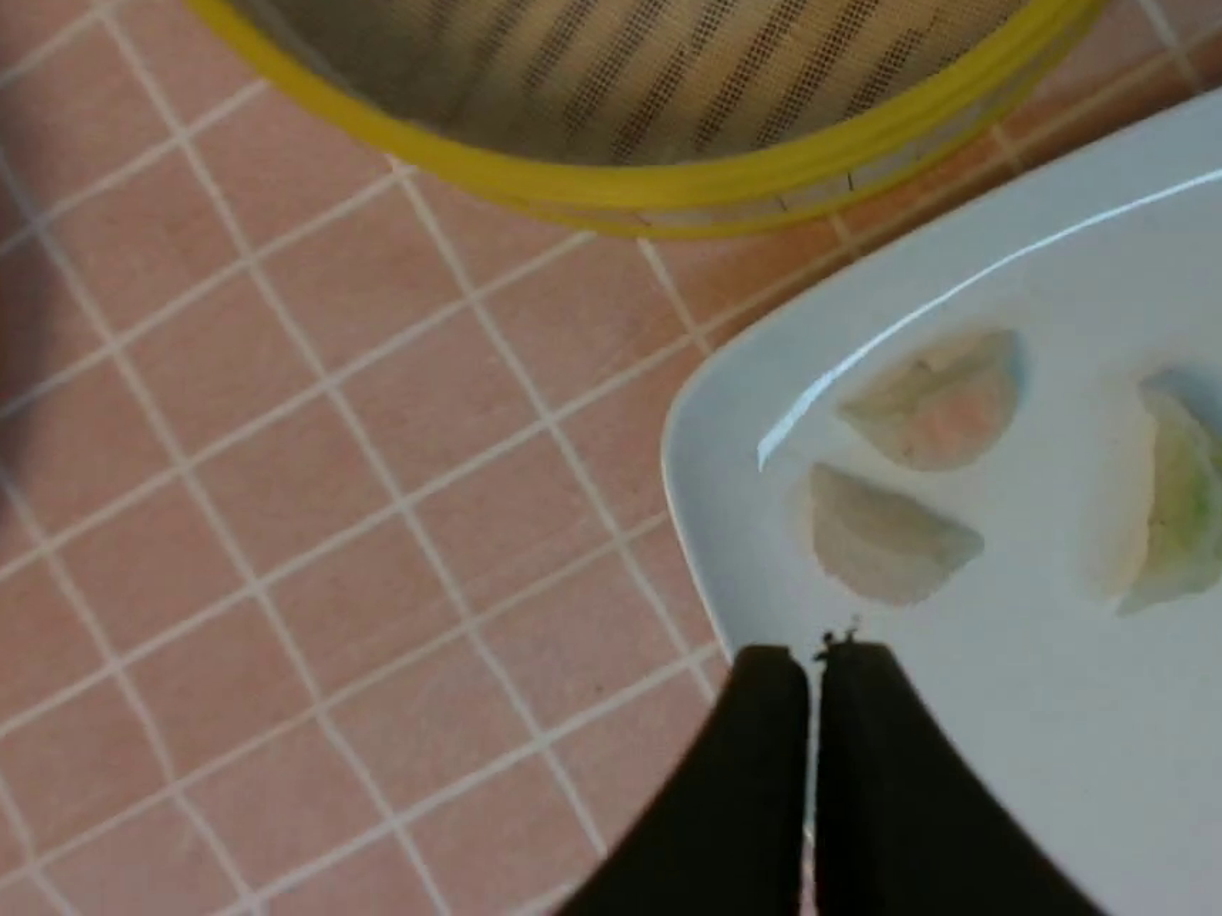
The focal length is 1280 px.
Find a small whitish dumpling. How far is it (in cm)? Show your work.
Location: (889, 544)
Edges: (811, 518), (954, 573)
Apparent size = √((954 - 811)² + (573 - 518)²) = 153 px
Physical size ≈ 4.0 cm
Depth = focal length × physical size / apparent size = 1280 × 4.0 / 153 = 33.5 cm
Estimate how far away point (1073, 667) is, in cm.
33.8
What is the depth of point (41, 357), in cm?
35.5
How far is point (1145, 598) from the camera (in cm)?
33.4
